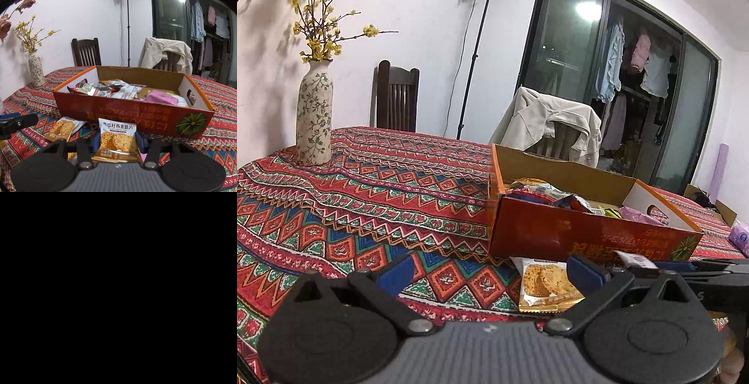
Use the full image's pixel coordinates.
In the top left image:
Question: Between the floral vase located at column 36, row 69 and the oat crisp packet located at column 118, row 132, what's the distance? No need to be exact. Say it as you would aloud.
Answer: five hundred thirty-two millimetres

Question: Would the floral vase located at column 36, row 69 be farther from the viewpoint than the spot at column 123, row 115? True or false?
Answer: true

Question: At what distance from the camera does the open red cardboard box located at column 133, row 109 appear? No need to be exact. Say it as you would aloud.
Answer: one hundred seventy-five millimetres

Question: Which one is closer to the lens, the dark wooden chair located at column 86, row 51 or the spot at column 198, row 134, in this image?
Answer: the spot at column 198, row 134

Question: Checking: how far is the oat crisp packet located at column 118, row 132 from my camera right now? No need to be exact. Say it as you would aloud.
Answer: one hundred thirty-eight millimetres

